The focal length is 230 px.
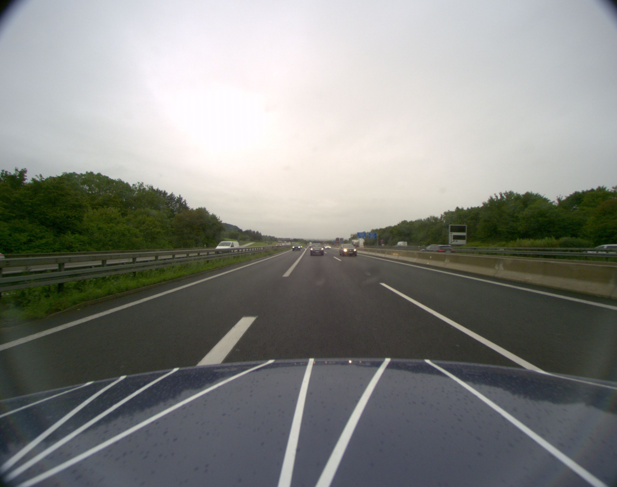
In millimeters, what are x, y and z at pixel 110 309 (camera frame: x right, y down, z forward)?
(-5469, 1842, 6304)

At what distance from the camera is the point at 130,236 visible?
30527 millimetres

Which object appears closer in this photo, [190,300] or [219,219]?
[190,300]

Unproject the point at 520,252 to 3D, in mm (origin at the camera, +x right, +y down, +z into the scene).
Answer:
(23643, 1025, 24661)

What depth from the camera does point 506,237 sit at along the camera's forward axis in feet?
177

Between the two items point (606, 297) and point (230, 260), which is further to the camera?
point (230, 260)

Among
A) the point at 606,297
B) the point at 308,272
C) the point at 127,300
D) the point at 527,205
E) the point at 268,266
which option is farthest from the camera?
the point at 527,205

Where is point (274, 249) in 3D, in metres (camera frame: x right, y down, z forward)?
(-6.32, 1.13, 41.90)

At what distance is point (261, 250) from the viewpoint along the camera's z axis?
30.9 metres

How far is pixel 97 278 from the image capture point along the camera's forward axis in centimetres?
735

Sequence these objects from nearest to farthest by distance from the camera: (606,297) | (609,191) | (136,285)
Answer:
1. (606,297)
2. (136,285)
3. (609,191)

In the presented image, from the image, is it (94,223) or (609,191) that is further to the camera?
(609,191)

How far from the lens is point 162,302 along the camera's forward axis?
7017 mm

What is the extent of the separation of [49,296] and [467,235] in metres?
78.3

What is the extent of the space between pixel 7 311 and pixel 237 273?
330 inches

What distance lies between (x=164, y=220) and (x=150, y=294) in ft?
172

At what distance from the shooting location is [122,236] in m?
29.2

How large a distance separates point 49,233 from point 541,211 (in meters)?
71.3

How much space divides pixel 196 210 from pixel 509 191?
75049mm

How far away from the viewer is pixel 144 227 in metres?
34.5

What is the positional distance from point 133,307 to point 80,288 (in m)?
2.11

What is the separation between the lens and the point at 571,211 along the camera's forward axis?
136 ft

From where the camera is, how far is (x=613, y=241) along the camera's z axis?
32.8m
